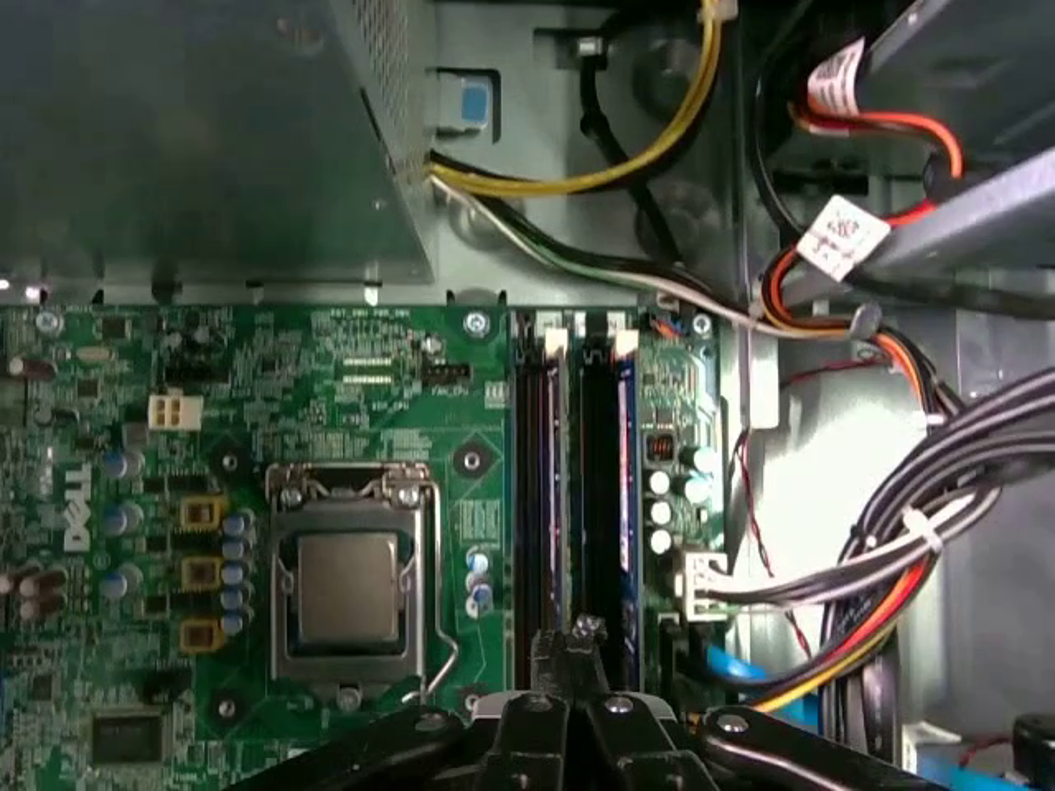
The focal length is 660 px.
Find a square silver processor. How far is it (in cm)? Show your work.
Position in the image: (346, 569)
Opposite edges: (346, 534), (349, 645)
Span in the image = √((349 - 346)² + (645 - 534)²) = 111 px
Physical span ≈ 3.3 cm
Depth = focal length · physical span / span in the image = 660 · 3.3 / 111 = 19.6 cm
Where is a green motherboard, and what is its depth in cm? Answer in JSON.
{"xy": [281, 534], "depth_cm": 19.7}
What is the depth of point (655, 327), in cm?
20.3
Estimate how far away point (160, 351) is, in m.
0.203
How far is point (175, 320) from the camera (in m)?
0.205
